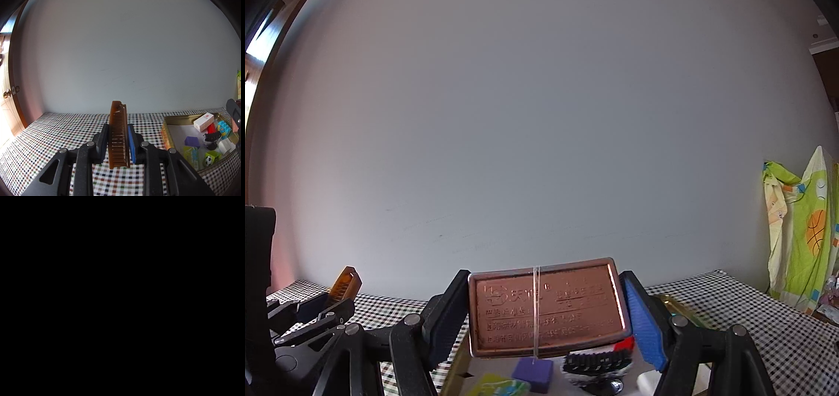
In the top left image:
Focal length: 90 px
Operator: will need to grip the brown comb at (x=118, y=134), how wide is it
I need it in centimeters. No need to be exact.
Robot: 2 centimeters wide.
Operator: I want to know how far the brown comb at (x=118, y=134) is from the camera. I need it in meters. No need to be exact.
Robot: Around 0.10 meters.
